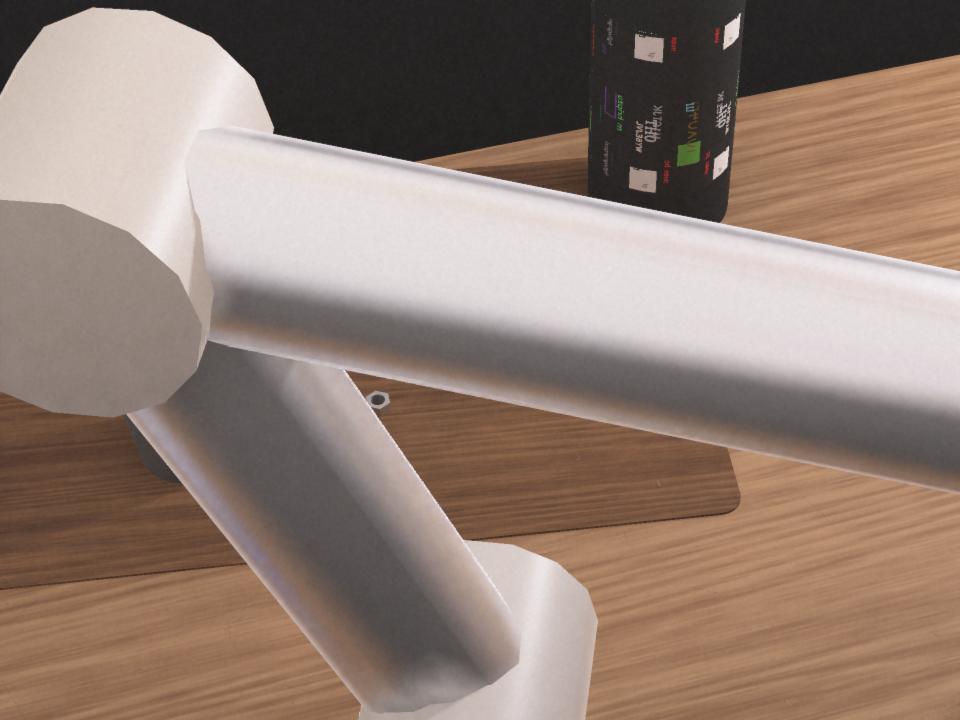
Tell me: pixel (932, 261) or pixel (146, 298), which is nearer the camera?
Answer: pixel (146, 298)
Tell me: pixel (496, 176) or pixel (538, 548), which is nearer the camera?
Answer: pixel (538, 548)
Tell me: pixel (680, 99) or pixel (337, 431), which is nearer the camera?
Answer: pixel (337, 431)
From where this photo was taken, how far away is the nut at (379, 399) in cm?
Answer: around 109.2 centimetres
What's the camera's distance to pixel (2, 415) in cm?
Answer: around 109.4 centimetres
